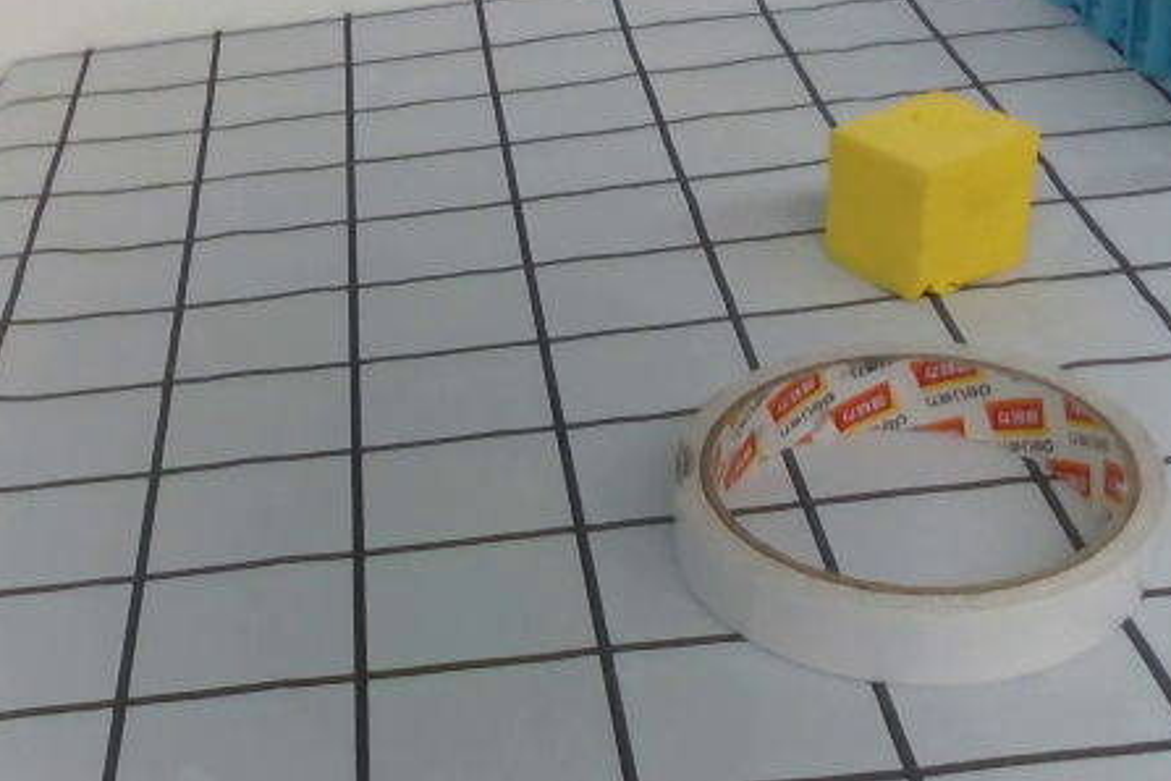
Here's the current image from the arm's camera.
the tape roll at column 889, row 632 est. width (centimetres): 9.4
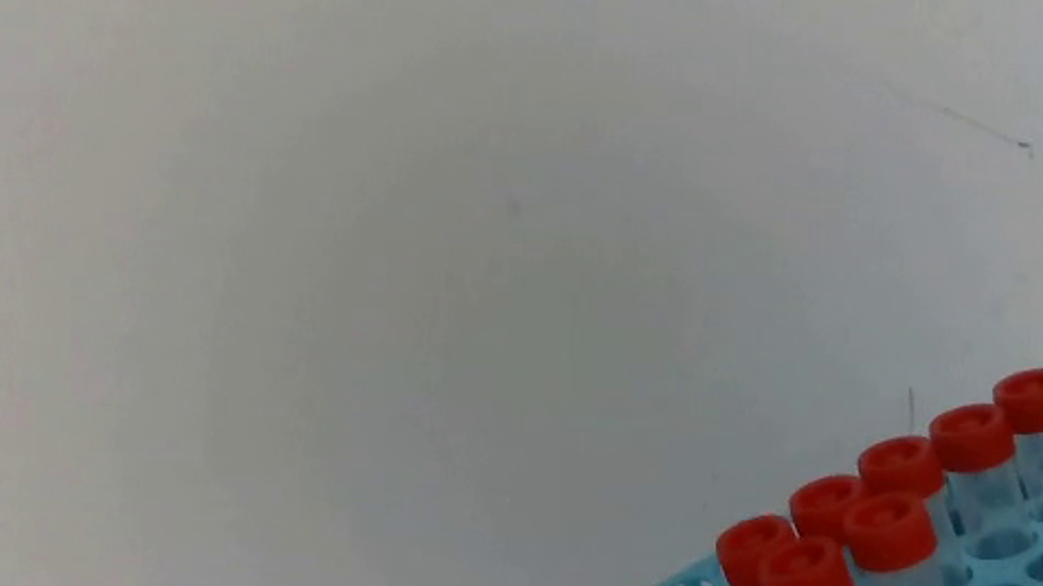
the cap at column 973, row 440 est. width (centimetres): 2.8
